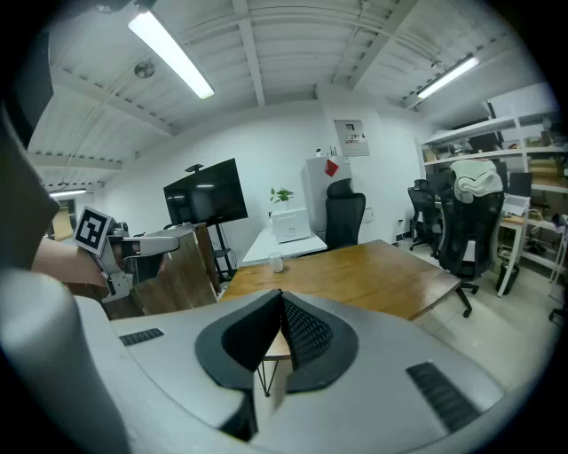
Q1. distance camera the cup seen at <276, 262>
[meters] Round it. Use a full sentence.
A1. The image puts the cup seen at <276, 262> at a depth of 0.7 m.

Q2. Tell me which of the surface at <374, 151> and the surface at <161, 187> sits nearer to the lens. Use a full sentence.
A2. Between the surface at <161, 187> and the surface at <374, 151>, the nearer to the camera turns out to be the surface at <374, 151>.

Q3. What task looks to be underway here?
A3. It's not clear, but the open gripper is facing a wooden table with a clear cup on it, so it may be about to handle the cup.

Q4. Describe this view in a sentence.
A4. A fisheye view from a gripper in a white-walled office or lab, with a wooden table, black office chairs, a dark screen on a stand and shelves on the right.

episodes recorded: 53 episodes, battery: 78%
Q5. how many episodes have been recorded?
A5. 53 episodes

